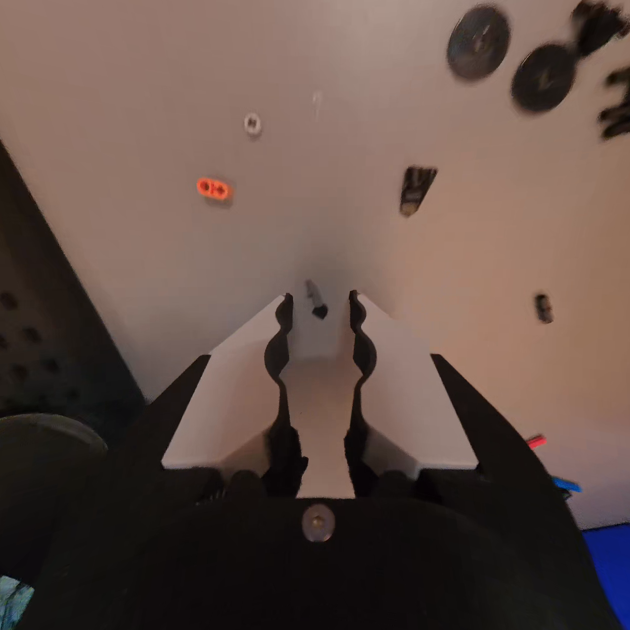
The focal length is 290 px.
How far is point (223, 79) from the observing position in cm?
13.6

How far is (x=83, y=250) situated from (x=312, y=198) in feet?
0.446

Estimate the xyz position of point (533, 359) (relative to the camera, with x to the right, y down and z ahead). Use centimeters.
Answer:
(13.1, 2.7, 16.8)

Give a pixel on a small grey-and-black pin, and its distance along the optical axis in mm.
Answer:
(315, 302), 165 mm

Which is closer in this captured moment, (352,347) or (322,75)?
(322,75)

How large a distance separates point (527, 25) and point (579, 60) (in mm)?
26

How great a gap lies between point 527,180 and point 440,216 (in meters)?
0.041

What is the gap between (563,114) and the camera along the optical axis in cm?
12.7

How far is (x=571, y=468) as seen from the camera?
0.193 meters

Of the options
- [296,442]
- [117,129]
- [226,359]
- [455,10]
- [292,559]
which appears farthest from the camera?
[296,442]

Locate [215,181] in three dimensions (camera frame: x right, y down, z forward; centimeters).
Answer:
(-4.9, -6.5, 14.4)

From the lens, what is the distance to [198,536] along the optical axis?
1.84 inches

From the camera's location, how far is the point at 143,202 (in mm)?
158

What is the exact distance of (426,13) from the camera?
120 mm

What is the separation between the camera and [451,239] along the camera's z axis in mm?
150

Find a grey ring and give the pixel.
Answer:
(252, 123)

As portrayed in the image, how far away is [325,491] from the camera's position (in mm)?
223

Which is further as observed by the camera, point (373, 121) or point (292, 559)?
point (373, 121)

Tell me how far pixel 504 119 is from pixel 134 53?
0.169 meters
